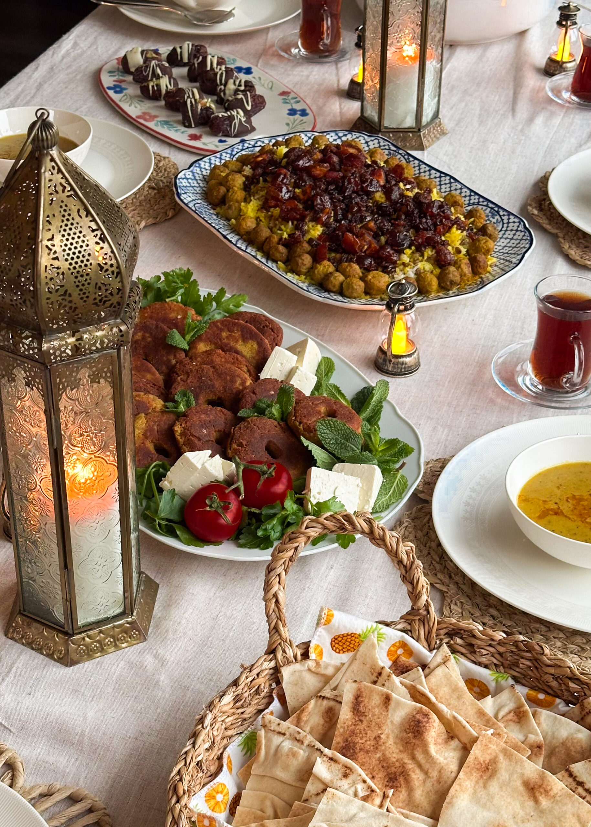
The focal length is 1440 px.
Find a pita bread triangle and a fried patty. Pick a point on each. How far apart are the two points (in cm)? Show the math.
Pita bread triangle: at (399, 747), depth ≈ 103.3 cm
Fried patty: at (270, 445), depth ≈ 127.5 cm
Offset across the image ≈ 23.2 cm
Depth offset = 127.5 − 103.3 = 24.2 cm
Total distance = √(offset across the image² + depth offset²) = √(23.2² + 24.2²) = 33.5 cm
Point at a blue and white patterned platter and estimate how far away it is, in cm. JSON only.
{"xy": [445, 182], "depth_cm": 166.6}
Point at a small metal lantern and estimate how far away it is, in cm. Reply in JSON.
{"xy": [399, 332], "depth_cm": 145.1}
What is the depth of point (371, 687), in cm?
104.4
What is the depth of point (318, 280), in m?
1.508
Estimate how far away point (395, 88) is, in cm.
177.9
